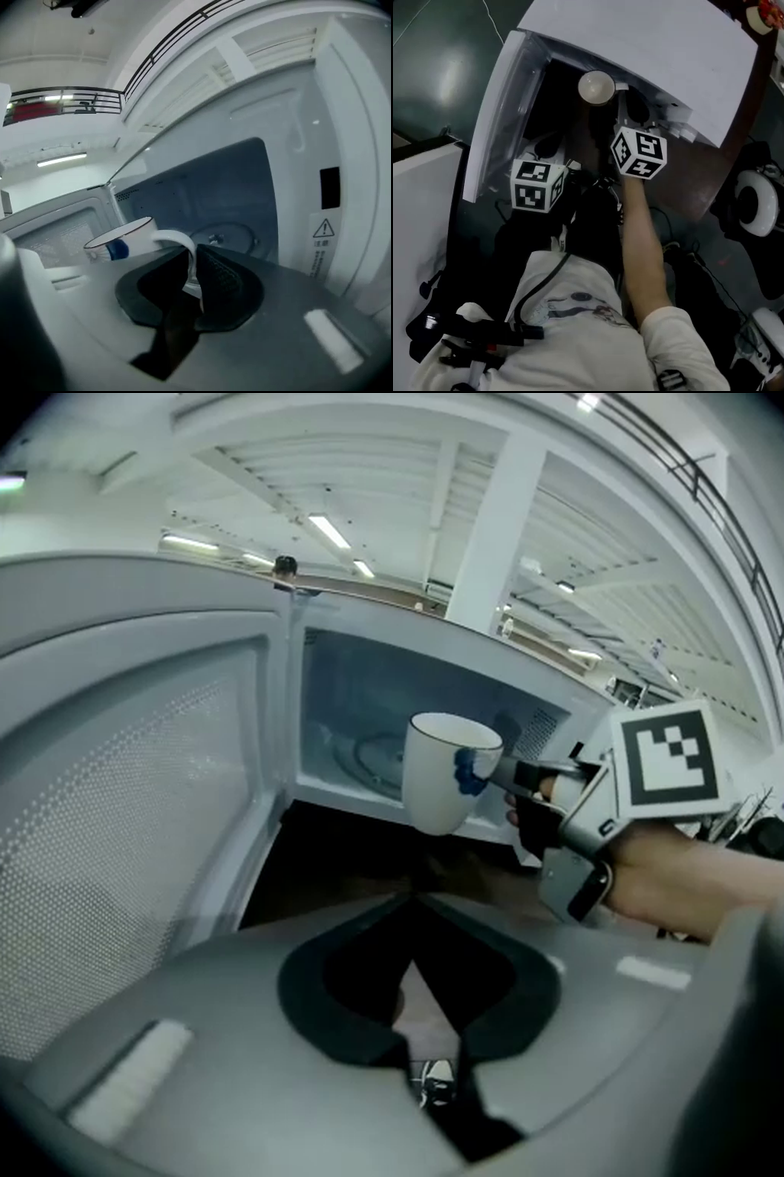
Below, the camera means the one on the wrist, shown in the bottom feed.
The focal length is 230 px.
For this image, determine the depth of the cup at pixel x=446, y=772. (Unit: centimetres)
About 18 cm
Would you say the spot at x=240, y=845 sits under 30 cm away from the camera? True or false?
True
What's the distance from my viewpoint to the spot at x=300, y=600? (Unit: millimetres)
About 154 mm
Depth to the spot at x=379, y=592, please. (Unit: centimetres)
About 471 cm
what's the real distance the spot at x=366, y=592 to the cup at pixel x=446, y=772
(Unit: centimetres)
About 659 cm
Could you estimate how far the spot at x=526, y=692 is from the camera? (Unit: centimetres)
About 19 cm
